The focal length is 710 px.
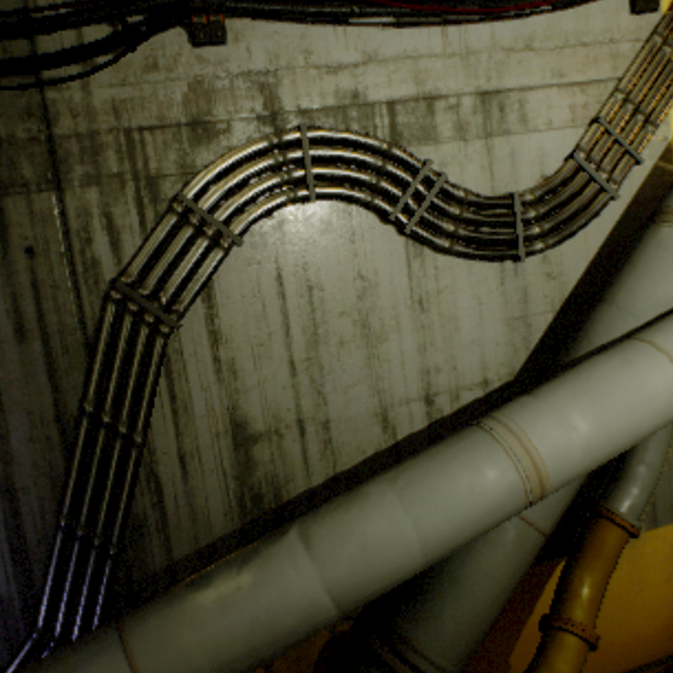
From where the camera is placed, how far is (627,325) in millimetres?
4325

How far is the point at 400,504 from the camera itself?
335 cm

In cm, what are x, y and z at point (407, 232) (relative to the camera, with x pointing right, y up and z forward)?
(41, 64, 439)

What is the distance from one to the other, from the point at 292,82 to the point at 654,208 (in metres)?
2.47

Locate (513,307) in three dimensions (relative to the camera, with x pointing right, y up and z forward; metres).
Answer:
(1.15, 0.19, 4.84)

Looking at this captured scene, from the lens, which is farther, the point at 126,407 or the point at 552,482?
the point at 126,407

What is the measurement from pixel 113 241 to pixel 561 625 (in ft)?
10.9

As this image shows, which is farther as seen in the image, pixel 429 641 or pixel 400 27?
pixel 400 27

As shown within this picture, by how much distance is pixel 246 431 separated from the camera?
424 centimetres

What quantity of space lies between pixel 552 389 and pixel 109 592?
269 cm

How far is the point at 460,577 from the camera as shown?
4.10 metres

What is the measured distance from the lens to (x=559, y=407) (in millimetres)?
3658

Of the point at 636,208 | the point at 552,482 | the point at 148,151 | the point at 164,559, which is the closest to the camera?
the point at 552,482

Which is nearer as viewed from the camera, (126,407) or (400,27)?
(126,407)

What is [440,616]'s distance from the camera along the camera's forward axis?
4056mm

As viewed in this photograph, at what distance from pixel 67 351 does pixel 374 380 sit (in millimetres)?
1879

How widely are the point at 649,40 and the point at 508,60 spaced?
41.9 inches

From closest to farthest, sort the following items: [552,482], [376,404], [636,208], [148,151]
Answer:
1. [552,482]
2. [148,151]
3. [376,404]
4. [636,208]

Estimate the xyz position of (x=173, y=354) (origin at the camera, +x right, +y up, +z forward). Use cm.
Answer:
(-96, -10, 403)

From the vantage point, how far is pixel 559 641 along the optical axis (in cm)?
415

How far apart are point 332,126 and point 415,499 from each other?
2.25 metres

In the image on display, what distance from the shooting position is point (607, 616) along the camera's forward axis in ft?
17.7

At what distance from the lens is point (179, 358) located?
159 inches
